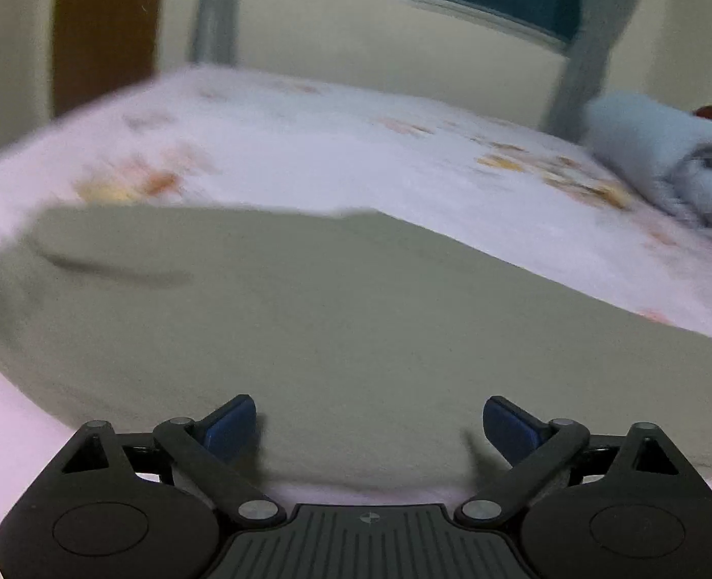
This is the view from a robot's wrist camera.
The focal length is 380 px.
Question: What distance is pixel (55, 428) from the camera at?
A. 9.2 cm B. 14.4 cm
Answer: B.

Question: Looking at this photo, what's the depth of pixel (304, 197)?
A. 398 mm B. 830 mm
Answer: A.

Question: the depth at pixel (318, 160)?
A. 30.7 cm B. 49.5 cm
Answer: B.

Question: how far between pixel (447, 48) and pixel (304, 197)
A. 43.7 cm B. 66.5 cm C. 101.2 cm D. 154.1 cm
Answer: D.

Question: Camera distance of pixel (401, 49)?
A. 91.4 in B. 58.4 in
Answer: B.

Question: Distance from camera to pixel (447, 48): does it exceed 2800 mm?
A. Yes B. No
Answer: B.

